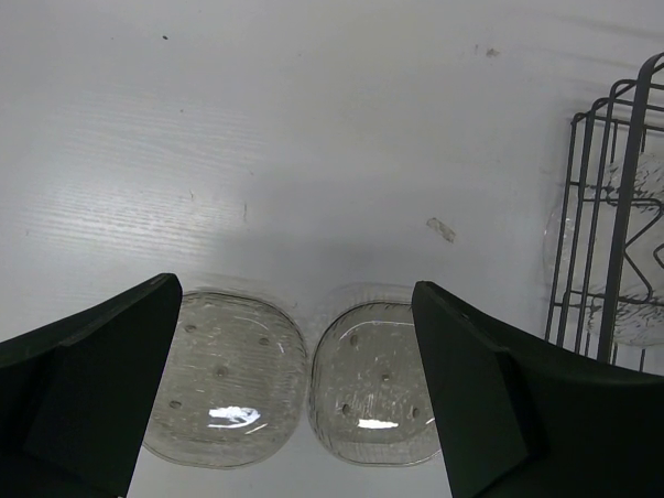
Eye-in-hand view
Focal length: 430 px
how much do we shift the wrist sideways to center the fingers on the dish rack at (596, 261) right 27.3 cm
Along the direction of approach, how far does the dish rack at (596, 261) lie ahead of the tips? about 15.9 cm
